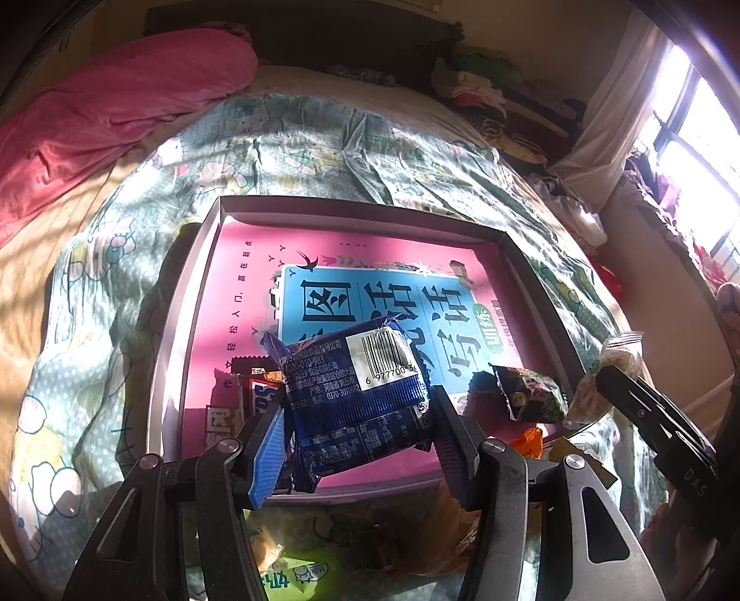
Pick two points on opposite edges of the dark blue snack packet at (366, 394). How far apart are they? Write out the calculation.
Actual span ≈ 5.3 cm
Opposite edges: (289, 412), (426, 381)
Span in the image = √((426 − 289)² + (412 − 381)²) = 140 px
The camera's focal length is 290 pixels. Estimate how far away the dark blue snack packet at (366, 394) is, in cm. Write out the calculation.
Depth = focal length × actual span / span in the image = 290 × 5.3 / 140 = 11.0 cm
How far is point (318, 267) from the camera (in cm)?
22.7
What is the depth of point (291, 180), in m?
0.31
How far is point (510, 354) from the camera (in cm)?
22.0
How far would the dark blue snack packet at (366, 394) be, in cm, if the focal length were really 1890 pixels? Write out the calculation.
Depth = focal length × actual span / span in the image = 1890 × 5.3 / 140 = 71.5 cm
